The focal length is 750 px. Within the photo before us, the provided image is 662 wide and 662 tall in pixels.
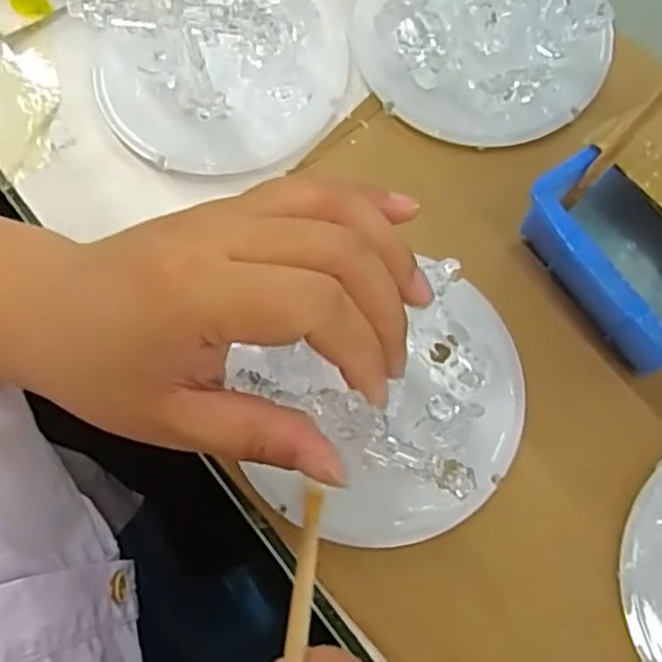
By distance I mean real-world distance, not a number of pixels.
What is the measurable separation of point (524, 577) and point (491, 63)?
0.793ft

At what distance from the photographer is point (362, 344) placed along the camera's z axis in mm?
210

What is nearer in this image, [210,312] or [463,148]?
[210,312]

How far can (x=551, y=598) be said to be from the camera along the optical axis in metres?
0.32

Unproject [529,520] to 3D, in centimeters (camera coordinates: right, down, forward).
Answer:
(8.6, 8.2, 33.2)

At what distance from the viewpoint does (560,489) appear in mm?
334

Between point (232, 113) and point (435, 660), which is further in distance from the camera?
point (232, 113)

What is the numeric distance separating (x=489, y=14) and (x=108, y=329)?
0.26 meters

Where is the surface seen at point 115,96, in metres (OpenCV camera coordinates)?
(-0.112, -0.122, 0.381)

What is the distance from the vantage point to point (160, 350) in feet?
0.68

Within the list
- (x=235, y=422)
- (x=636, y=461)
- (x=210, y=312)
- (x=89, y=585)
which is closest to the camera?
(x=210, y=312)

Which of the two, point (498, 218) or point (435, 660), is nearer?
point (435, 660)

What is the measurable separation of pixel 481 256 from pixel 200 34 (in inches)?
6.48

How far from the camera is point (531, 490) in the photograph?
33.6 cm

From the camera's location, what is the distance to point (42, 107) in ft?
1.26

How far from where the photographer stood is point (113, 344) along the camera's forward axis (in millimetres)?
212

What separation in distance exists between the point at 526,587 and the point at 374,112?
23.3 cm

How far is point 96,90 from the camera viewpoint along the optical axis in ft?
1.26

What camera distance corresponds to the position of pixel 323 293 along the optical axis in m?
0.20

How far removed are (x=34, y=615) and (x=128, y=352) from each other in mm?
101

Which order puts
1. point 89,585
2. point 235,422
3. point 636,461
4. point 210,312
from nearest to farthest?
point 210,312 → point 235,422 → point 89,585 → point 636,461

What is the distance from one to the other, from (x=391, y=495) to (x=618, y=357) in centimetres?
12.2

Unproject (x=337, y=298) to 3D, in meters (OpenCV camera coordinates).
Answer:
(0.002, -0.009, 0.203)
